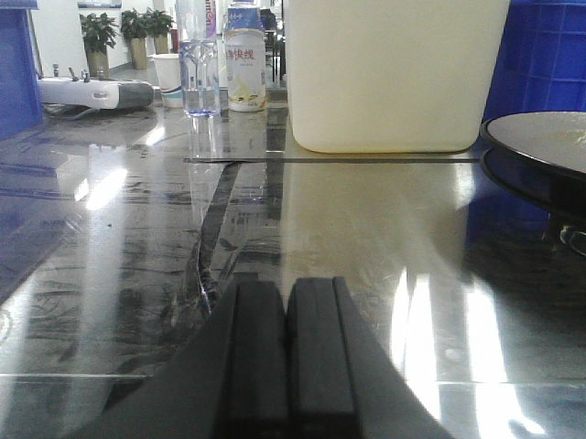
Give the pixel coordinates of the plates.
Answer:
[540, 152]

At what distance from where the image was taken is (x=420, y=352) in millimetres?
229

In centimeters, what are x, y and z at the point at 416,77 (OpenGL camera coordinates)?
(14.1, 13.1, -48.5)

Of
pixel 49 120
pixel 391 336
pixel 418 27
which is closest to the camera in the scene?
pixel 391 336

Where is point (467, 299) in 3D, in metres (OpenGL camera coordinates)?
(0.109, -0.060, -0.271)

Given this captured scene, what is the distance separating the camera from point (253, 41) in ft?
2.35

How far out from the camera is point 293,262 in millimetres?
309

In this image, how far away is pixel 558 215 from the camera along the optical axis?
27.4 centimetres

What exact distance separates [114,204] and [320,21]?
0.27m

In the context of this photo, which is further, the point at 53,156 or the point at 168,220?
the point at 53,156

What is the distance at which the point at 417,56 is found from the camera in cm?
47.3

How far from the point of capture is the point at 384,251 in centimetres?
32.3

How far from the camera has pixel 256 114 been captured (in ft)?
2.43

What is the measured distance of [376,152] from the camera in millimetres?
533

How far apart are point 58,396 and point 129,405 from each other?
165mm

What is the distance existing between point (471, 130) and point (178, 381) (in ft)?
1.70

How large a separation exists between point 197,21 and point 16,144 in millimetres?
296

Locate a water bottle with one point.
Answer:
(200, 60)

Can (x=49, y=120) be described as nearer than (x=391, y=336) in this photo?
No
